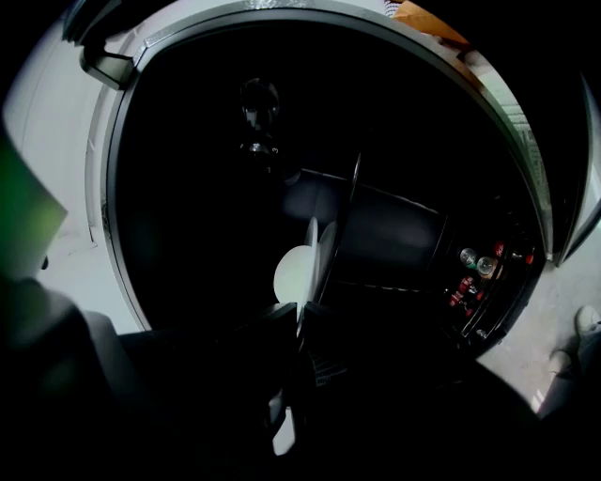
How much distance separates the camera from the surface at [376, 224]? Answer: ~345 mm
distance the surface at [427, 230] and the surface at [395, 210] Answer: ~141 mm
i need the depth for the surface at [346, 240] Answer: ~361 mm
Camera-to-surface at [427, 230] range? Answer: ~342 mm
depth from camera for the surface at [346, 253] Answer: ~370 mm
